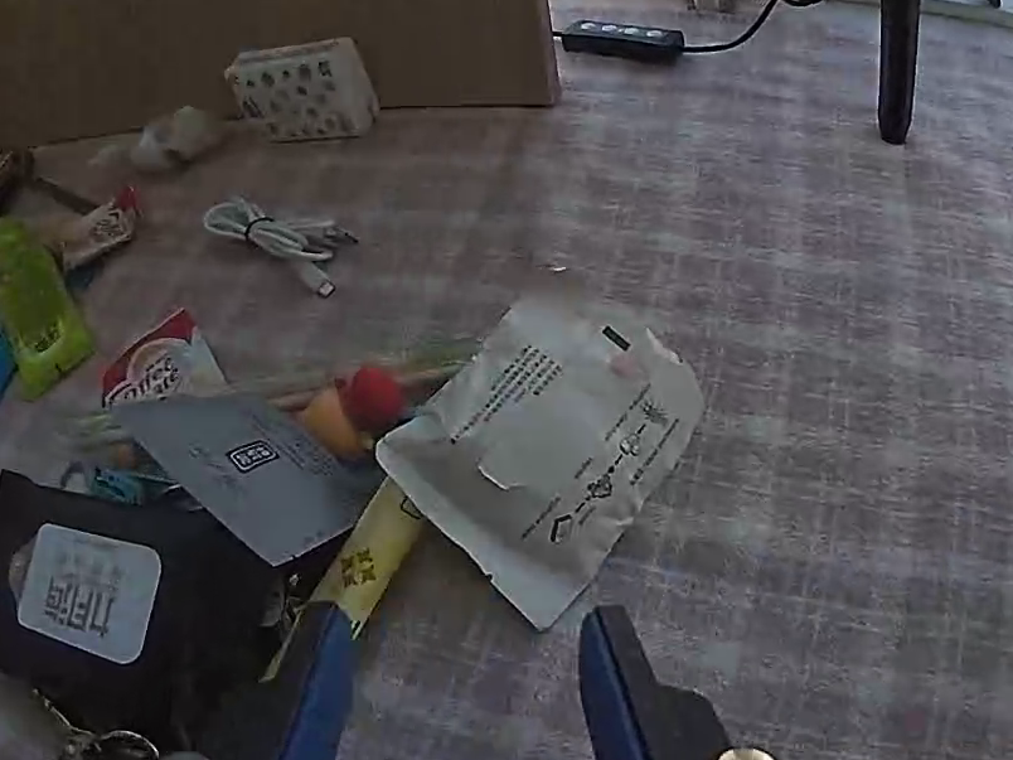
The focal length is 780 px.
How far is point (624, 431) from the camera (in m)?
0.24
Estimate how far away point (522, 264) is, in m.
0.31
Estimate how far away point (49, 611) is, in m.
0.24
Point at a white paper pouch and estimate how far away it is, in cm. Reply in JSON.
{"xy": [551, 440], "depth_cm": 23.1}
